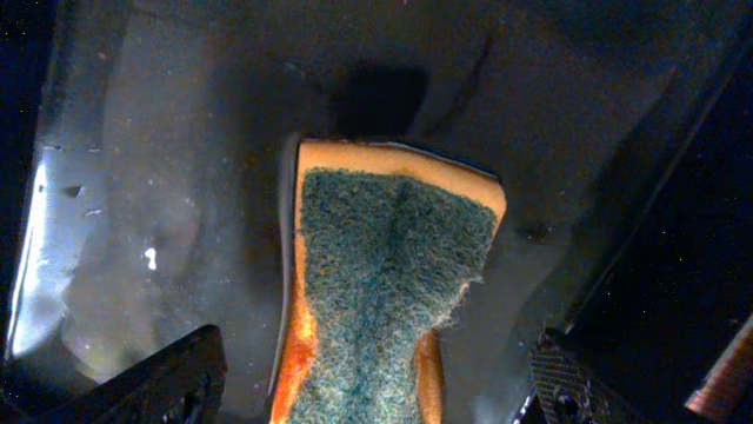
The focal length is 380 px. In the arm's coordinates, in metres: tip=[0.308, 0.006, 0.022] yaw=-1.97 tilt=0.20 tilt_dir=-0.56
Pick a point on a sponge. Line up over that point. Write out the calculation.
Sponge: at (401, 211)
Going straight down, the gripper lands at: (375, 340)
Offset right in the image ≈ 0.005 m
Offset up in the image ≈ 0.034 m
Image right, in the arm's axes = (cos(yaw), sin(yaw)) = (cos(-1.97), sin(-1.97)) = (-0.389, -0.921)
Image up, in the arm's axes = (-sin(yaw), cos(yaw)) = (0.921, -0.389)
Move = offset right · image right + offset up · image up = 0.005 · (-0.389, -0.921) + 0.034 · (0.921, -0.389) = (0.029, -0.018) m
New position = tip + move = (0.308, 0.006) + (0.029, -0.018) = (0.337, -0.012) m
Distance to move = √(0.029² + (-0.018)²) = 0.034 m
Lined up already (within 0.02 m)? 0.034 ≥ 0.02, so no
